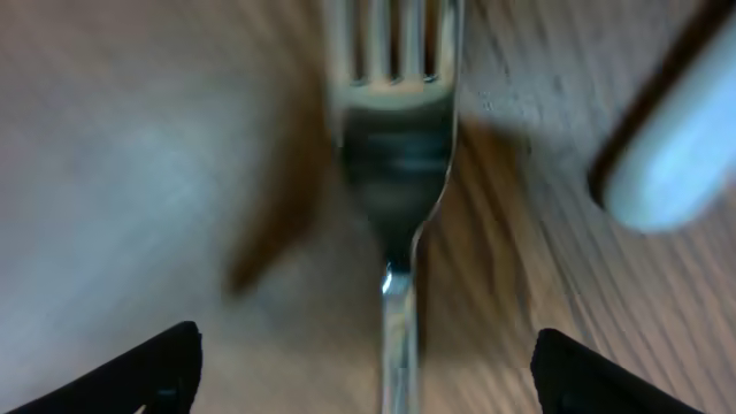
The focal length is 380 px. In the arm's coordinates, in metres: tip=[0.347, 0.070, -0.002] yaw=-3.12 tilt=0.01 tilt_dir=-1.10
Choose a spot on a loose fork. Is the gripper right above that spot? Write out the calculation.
Loose fork: pixel (396, 137)
Where the gripper would land: (366, 318)
Error right in the image ≈ 0.005 m
Error up in the image ≈ 0.052 m
Image right, in the arm's axes = (cos(yaw), sin(yaw)) = (cos(-3.12), sin(-3.12)) = (-1.000, -0.022)
Image up, in the arm's axes = (-sin(yaw), cos(yaw)) = (0.022, -1.000)
Move = error right * image right + error up * image up = 0.005 * (-1.000, -0.022) + 0.052 * (0.022, -1.000) = (-0.004, -0.052) m
New position = tip + move = (0.347, 0.070) + (-0.004, -0.052) = (0.343, 0.018) m
Distance to move = sqrt((-0.004)^2 + (-0.052)^2) = 0.052 m
Lined up (within 0.02 m)? 0.052 >= 0.02, so no
